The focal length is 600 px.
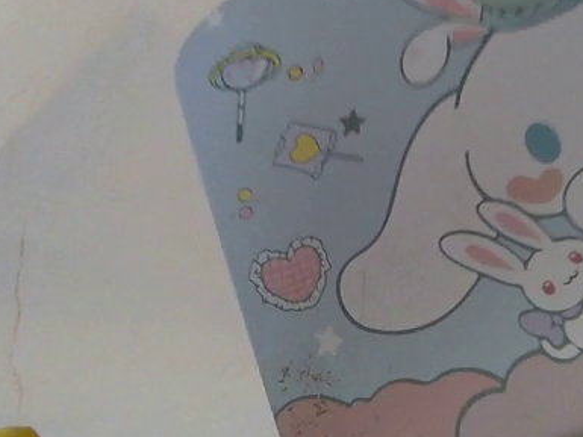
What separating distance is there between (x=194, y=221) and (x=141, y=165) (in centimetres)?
5.0

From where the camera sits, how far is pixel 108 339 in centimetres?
27.5

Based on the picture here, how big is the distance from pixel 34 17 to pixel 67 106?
8.8 cm

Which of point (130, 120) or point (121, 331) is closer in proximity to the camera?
point (121, 331)

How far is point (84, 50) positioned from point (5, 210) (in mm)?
103

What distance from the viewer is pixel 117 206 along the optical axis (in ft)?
0.963

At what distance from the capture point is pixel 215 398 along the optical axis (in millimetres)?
230

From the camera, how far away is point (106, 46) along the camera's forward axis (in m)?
0.330

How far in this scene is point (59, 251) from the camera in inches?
12.31

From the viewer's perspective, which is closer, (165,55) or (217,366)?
(217,366)

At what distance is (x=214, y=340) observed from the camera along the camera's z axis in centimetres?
23.8

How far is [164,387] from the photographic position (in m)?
0.248

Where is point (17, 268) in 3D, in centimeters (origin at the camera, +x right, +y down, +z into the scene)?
(-14.8, 2.7, 33.3)

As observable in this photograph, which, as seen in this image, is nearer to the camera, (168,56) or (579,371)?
(579,371)

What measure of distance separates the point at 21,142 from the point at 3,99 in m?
0.045

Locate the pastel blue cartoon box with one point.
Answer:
(500,176)

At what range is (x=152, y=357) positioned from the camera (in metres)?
0.256

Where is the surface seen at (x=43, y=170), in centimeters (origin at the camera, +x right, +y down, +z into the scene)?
(-13.7, -2.7, 33.9)
